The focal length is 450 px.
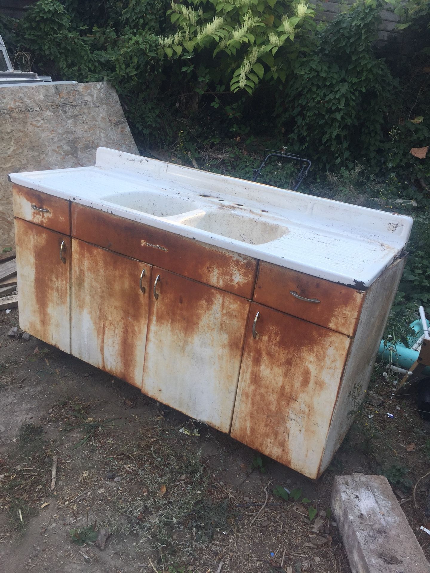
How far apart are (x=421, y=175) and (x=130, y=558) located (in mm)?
5474

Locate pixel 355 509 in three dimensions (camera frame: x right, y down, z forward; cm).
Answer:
(71, 112, 226)

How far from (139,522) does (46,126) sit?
4268 mm

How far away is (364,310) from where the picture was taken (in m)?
2.14

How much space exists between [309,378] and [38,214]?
2.12 m

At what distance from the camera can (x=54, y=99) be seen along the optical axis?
509 cm

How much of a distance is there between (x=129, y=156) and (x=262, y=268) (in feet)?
6.50

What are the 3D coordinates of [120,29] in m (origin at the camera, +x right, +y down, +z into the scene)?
(-1.39, -3.78, 6.59)

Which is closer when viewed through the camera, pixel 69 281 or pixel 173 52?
pixel 69 281

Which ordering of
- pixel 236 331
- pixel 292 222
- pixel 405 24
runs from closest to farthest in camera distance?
pixel 236 331
pixel 292 222
pixel 405 24

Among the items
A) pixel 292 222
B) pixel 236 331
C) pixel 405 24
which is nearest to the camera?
pixel 236 331

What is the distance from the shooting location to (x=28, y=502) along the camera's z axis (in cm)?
241

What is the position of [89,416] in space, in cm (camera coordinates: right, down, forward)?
(-85, 88, 305)

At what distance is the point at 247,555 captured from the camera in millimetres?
2232

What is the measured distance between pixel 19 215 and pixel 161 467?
6.54 feet

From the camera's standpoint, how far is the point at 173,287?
2.59m

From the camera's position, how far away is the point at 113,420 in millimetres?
3027

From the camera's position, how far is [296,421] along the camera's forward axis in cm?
235

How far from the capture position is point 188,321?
2.60 m

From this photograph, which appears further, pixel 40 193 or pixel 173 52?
pixel 173 52

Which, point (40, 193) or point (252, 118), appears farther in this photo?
point (252, 118)

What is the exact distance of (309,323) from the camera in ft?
7.14

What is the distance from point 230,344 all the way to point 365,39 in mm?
4500
